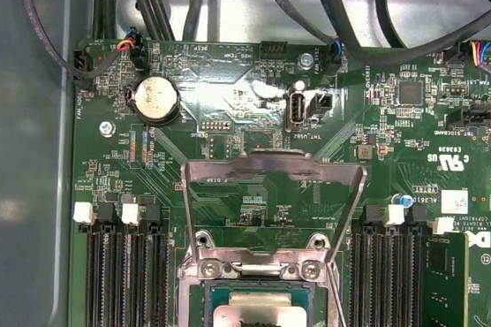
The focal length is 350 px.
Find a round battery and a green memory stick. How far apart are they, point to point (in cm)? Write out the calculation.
Round battery: at (154, 98), depth ≈ 16.3 cm
Green memory stick: at (445, 316), depth ≈ 14.6 cm
Offset in the image plane ≈ 15.9 cm
Depth offset = 16.3 - 14.6 = 1.7 cm
Straight-line distance = sqrt(offset in the image plane^2 + depth offset^2) = sqrt(15.9^2 + 1.7^2) = 16.0 cm
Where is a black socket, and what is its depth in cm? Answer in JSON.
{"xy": [208, 317], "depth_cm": 16.2}
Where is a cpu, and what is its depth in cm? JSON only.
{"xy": [231, 321], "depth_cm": 15.8}
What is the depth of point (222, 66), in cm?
17.0
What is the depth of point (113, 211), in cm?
15.0
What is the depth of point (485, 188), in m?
0.170
